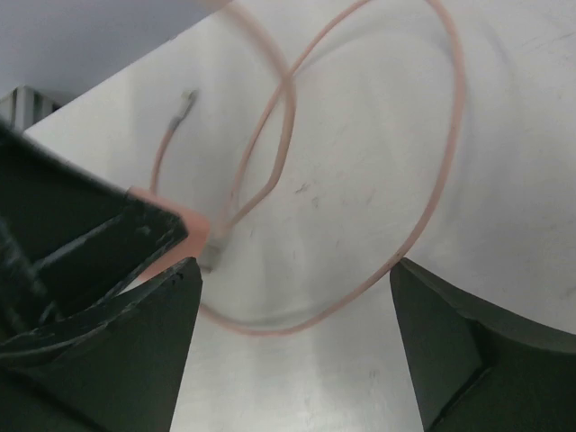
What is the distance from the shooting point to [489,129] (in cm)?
17.3

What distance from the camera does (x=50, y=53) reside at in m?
0.36

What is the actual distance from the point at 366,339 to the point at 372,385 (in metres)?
0.02

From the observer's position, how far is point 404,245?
0.581 feet

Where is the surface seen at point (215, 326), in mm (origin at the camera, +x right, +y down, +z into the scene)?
(-39, 60, 213)

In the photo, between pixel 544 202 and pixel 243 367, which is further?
pixel 243 367

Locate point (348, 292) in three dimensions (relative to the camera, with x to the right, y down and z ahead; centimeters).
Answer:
(2.9, 3.6, 18.4)

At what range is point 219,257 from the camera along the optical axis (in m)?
0.22

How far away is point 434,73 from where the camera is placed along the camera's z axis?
19.2 centimetres

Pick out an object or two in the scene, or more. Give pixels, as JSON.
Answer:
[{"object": "pink cable", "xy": [453, 136]}]

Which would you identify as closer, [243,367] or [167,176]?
[243,367]

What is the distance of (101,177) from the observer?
289mm

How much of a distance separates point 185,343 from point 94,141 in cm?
23.2

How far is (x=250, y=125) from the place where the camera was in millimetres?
237

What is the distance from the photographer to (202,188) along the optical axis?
0.793ft

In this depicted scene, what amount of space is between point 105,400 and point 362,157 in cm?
15.7

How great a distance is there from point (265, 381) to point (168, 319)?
0.10m
